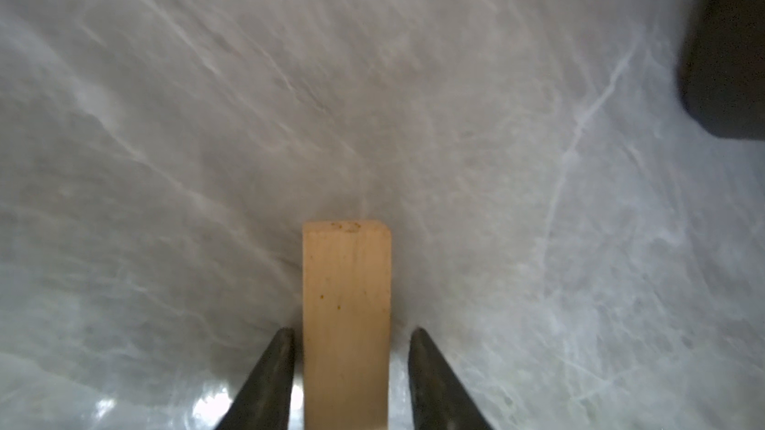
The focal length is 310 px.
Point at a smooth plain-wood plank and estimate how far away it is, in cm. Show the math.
Location: (347, 249)
Edges: (303, 336), (389, 336)
Span in pixels = 389 − 303 = 86 px
True span ≈ 2.4 cm
Distance = focal length × true span ÷ span in pixels = 310 × 2.4 ÷ 86 = 8.7 cm
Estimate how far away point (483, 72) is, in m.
0.104
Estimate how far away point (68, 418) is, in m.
0.089
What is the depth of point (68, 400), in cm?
8.9
